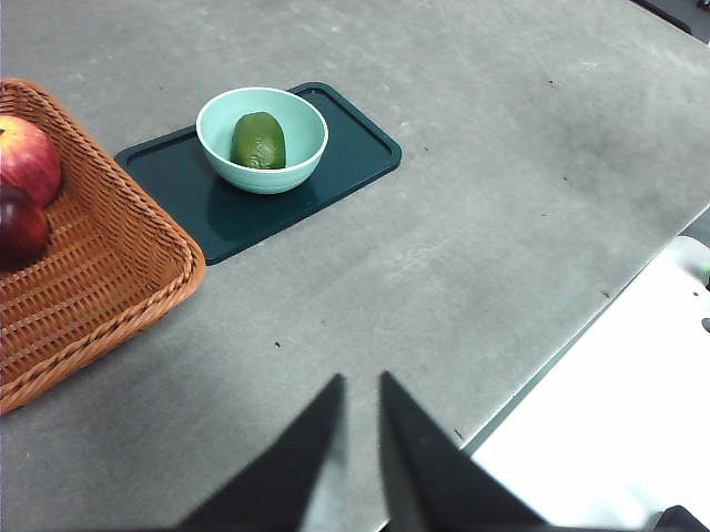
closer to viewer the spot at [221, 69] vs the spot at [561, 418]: The spot at [561, 418].
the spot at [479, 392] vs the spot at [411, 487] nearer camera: The spot at [411, 487].
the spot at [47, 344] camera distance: 37cm.
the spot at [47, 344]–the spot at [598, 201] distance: 56cm.
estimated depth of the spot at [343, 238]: 49cm.
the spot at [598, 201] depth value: 58cm.
